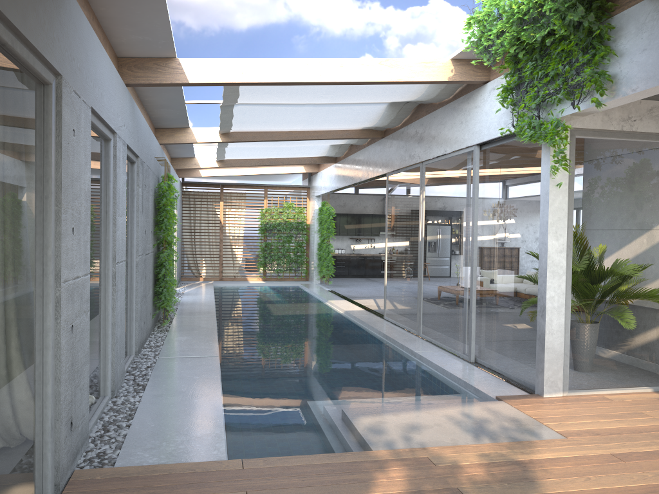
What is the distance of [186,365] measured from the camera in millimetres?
6702

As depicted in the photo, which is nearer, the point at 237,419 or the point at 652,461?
the point at 652,461

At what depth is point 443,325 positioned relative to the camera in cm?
803

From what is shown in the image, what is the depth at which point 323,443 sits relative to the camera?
451cm

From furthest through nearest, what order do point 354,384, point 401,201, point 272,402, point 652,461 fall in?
point 401,201, point 354,384, point 272,402, point 652,461

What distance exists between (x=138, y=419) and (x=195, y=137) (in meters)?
6.42

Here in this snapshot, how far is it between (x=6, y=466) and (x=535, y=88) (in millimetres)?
5129

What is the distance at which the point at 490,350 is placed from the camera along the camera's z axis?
22.6ft

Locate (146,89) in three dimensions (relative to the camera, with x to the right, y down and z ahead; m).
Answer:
(-2.34, -2.02, 7.29)

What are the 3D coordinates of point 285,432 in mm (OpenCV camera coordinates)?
(-367, 1544, 4746)

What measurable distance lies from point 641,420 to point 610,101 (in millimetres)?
2743

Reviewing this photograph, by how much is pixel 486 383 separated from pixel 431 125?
4.04 metres

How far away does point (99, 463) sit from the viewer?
12.8 feet

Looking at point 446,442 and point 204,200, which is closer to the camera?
point 446,442

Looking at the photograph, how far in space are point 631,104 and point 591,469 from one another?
369 cm

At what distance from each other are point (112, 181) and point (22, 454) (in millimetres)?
2953

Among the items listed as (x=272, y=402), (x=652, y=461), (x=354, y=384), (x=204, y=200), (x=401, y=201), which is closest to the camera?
(x=652, y=461)

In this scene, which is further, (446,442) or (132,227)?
(132,227)

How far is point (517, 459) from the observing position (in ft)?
13.2

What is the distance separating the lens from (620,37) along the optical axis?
4612mm

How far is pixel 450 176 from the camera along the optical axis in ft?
25.8

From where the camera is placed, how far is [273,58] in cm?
625

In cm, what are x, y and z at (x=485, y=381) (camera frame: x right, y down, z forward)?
(172, 148, 627)
